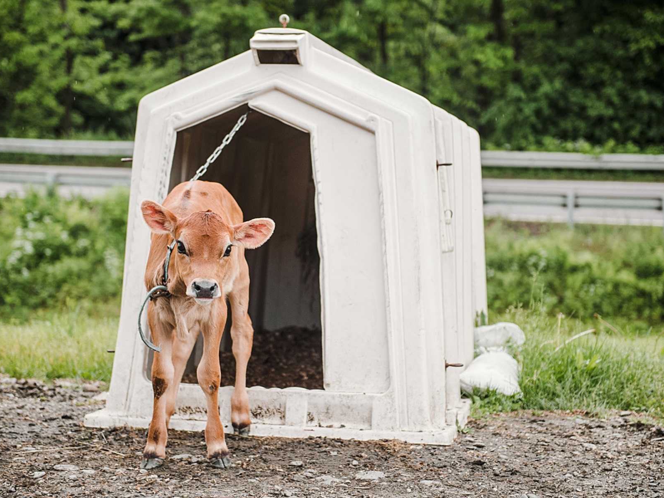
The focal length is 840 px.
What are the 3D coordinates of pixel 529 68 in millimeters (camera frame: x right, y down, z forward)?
(4535, -4145, 19165)

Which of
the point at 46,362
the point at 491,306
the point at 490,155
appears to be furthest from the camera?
the point at 490,155

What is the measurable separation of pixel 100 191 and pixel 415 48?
961cm

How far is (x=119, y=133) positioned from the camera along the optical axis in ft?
74.3

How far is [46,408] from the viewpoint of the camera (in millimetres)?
5650

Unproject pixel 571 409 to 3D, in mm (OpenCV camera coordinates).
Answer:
(1611, 1083, 5625)

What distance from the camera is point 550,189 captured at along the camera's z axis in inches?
520

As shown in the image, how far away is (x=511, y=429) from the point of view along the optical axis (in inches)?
202

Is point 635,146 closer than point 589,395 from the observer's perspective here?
No

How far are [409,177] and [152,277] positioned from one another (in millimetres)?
1551

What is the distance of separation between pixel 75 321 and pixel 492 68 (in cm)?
1351

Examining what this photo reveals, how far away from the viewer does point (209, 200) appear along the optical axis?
468 centimetres

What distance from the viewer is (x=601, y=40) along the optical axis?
63.3 ft

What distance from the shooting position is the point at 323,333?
4.87 meters

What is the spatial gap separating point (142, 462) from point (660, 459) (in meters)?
2.77

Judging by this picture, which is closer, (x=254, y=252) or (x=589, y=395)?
(x=589, y=395)

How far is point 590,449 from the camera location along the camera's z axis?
4.74 meters

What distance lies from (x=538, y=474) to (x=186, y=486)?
1776 millimetres

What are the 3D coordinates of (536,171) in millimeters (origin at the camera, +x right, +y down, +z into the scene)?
(4237, -1613, 17323)

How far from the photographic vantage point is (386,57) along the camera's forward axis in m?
20.5

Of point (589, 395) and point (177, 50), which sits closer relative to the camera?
point (589, 395)

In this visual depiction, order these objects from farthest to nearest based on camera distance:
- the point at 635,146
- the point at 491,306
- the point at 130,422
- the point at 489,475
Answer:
1. the point at 635,146
2. the point at 491,306
3. the point at 130,422
4. the point at 489,475

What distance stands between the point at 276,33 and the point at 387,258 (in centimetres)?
152
